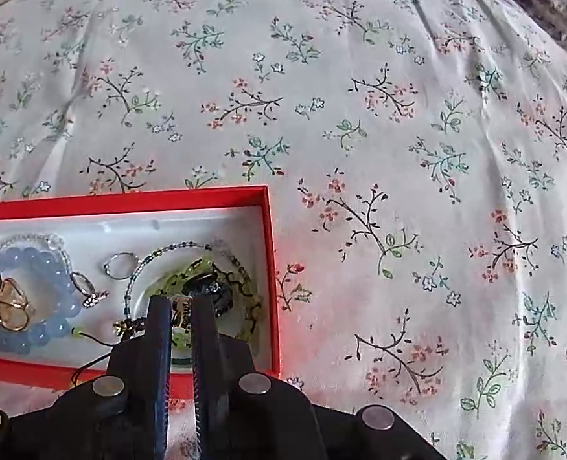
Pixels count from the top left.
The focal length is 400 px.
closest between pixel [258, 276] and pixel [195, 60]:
pixel [258, 276]
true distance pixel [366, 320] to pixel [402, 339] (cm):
2.3
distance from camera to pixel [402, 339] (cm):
20.8
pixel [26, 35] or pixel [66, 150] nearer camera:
pixel [66, 150]
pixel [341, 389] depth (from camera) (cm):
19.3
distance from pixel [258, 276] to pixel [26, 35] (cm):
36.8
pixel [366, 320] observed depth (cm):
21.4
